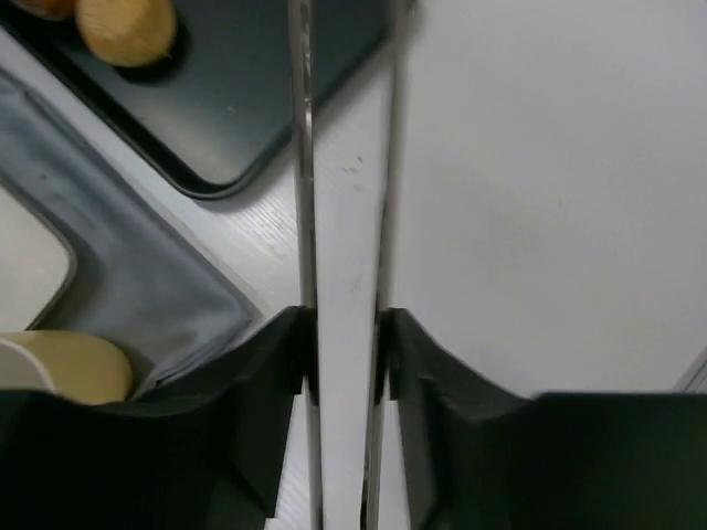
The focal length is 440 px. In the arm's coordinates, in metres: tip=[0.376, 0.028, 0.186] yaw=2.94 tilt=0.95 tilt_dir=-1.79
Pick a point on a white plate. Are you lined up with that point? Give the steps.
White plate: pixel (35, 254)
Going straight down, the gripper lands at: (350, 306)
Offset right in the image ≈ -0.219 m
Offset up in the image ≈ 0.035 m
Image right, in the arm's axes = (cos(yaw), sin(yaw)) = (cos(2.94), sin(2.94)) = (-0.980, 0.200)
Image up, in the arm's axes = (-sin(yaw), cos(yaw)) = (-0.200, -0.980)
Move = offset right * image right + offset up * image up = -0.219 * (-0.980, 0.200) + 0.035 * (-0.200, -0.980) = (0.208, -0.078) m
Goal = tip + move = (0.376, 0.028) + (0.208, -0.078) = (0.584, -0.050) m
Length of the move = sqrt(0.208^2 + (-0.078)^2) = 0.222 m
Lined up (within 0.02 m)? 0.222 >= 0.02, so no
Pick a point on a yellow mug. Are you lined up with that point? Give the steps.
Yellow mug: pixel (80, 367)
Going straight down, the gripper lands at: (350, 306)
Offset right in the image ≈ -0.154 m
Offset up in the image ≈ -0.034 m
Image right, in the arm's axes = (cos(yaw), sin(yaw)) = (cos(2.94), sin(2.94)) = (-0.980, 0.200)
Image up, in the arm's axes = (-sin(yaw), cos(yaw)) = (-0.200, -0.980)
Move = offset right * image right + offset up * image up = -0.154 * (-0.980, 0.200) + (-0.034) * (-0.200, -0.980) = (0.158, 0.003) m
Goal = tip + move = (0.376, 0.028) + (0.158, 0.003) = (0.534, 0.031) m
Length of the move = sqrt(0.158^2 + 0.003^2) = 0.158 m
Lined up (within 0.02 m)? 0.158 >= 0.02, so no
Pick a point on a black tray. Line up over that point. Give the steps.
Black tray: pixel (207, 113)
Going straight down, the gripper lands at: (350, 306)
Offset right in the image ≈ -0.111 m
Offset up in the image ≈ 0.147 m
Image right, in the arm's axes = (cos(yaw), sin(yaw)) = (cos(2.94), sin(2.94)) = (-0.980, 0.200)
Image up, in the arm's axes = (-sin(yaw), cos(yaw)) = (-0.200, -0.980)
Move = offset right * image right + offset up * image up = -0.111 * (-0.980, 0.200) + 0.147 * (-0.200, -0.980) = (0.079, -0.166) m
Goal = tip + move = (0.376, 0.028) + (0.079, -0.166) = (0.455, -0.138) m
Length of the move = sqrt(0.079^2 + (-0.166)^2) = 0.184 m
Lined up before the move (within 0.02 m)? 0.184 >= 0.02, so no
